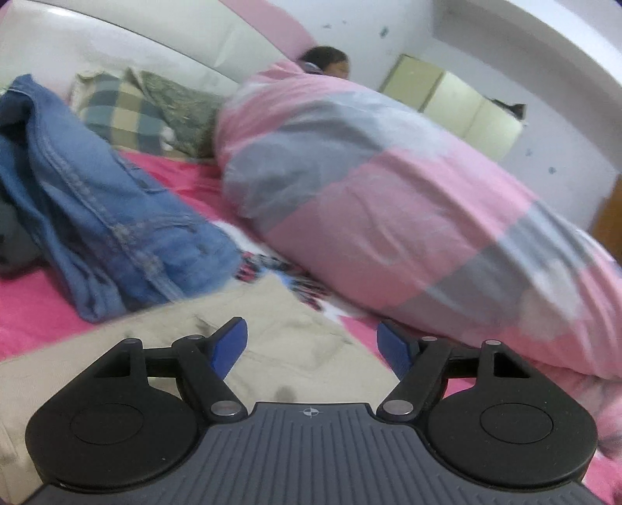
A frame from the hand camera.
The range from the camera to the checked pillow @ 120,116 is 40 centimeters.
The range from the camera to the white headboard @ 116,51 is 41 centimeters.
The range from the camera to the person @ 326,62 is 92 centimeters.
The range from the camera to the big pink-and-grey duvet @ 388,202 is 34 centimeters.
The range from the camera to pixel 184,291 is 20 centimeters.
